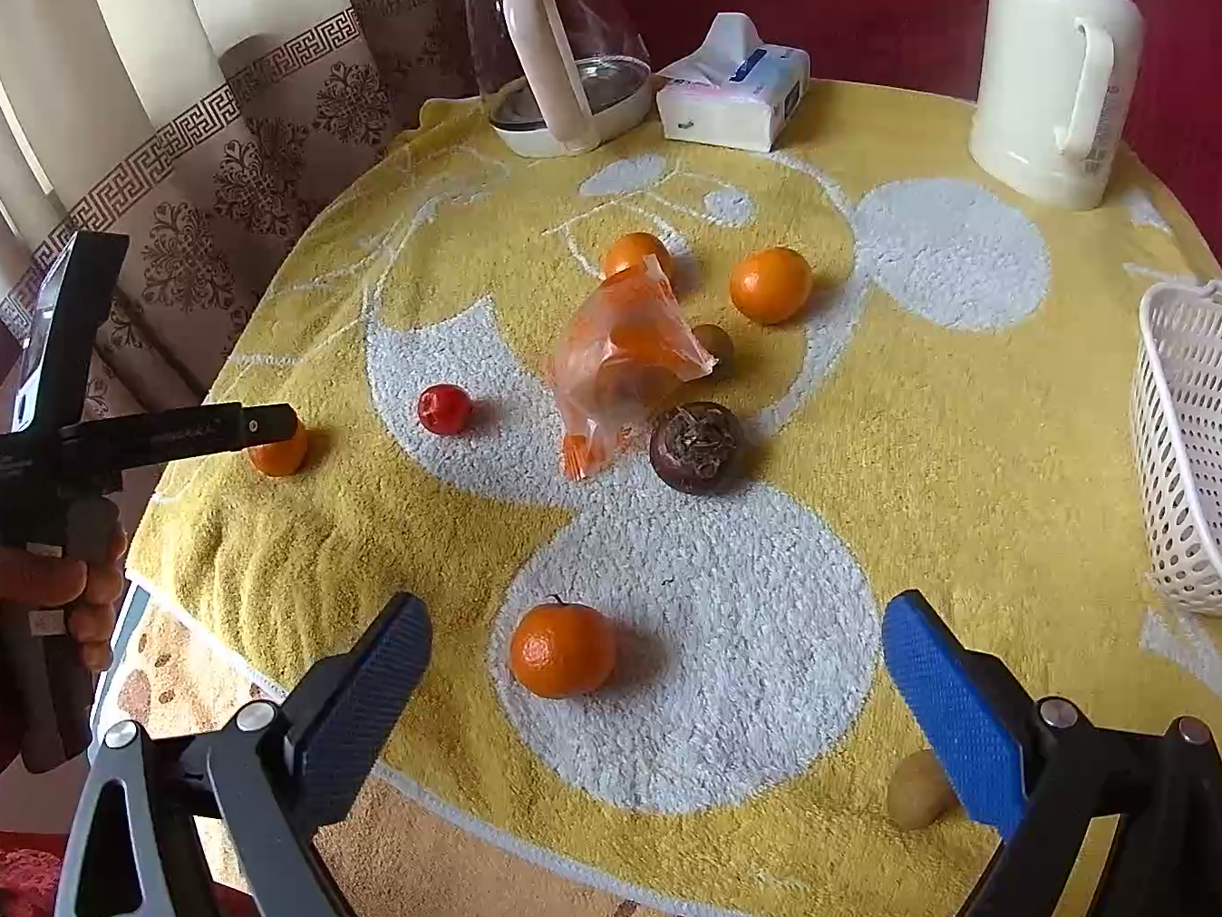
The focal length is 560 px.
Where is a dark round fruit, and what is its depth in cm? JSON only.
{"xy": [697, 444], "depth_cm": 22.7}
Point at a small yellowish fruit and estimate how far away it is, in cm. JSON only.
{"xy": [916, 791], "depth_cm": 14.1}
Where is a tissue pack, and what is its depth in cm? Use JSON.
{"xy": [736, 91], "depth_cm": 34.9}
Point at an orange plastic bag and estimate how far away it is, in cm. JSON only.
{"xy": [625, 358], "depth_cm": 22.4}
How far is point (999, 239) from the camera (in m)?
0.288
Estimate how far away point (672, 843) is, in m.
0.159
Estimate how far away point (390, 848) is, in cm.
16.7
